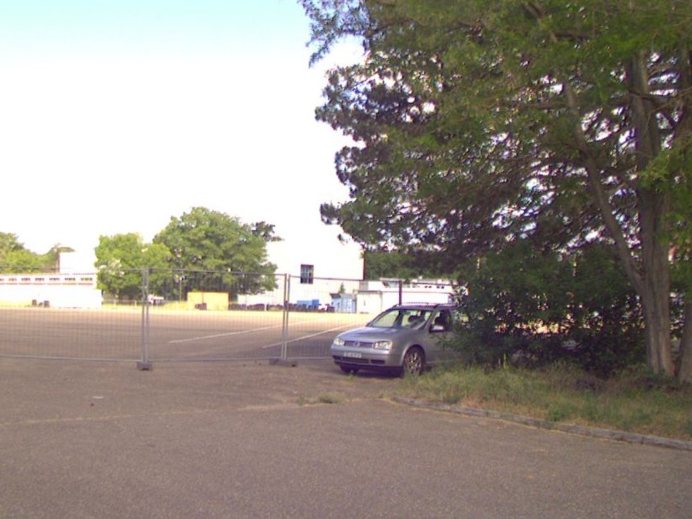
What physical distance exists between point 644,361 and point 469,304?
305cm

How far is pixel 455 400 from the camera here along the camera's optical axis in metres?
12.4

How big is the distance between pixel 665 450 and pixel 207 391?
6.53m

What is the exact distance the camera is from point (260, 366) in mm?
17352

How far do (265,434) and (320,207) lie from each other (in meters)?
13.0

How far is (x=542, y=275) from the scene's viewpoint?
47.3 ft

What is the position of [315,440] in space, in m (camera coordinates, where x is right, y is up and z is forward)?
(-0.33, -1.82, 8.60)

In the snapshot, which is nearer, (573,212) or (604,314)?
(604,314)

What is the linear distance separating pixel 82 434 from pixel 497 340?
8.24m

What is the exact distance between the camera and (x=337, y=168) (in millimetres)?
24037

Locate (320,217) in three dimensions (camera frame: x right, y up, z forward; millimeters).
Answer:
(-692, 1028, 21343)

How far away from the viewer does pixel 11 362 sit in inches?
627

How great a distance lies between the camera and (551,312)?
13263 mm

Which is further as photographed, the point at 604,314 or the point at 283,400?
the point at 604,314

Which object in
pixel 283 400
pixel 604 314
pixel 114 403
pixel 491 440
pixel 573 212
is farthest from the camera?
pixel 573 212

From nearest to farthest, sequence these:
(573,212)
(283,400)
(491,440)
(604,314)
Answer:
(491,440), (283,400), (604,314), (573,212)

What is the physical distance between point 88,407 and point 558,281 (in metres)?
8.21

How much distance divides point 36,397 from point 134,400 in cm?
138

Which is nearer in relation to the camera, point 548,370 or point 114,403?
point 114,403

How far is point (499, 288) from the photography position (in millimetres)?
13866

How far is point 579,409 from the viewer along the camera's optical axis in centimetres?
1119

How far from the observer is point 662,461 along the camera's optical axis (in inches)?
343

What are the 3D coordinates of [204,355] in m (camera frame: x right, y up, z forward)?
(-3.51, -2.27, 20.19)
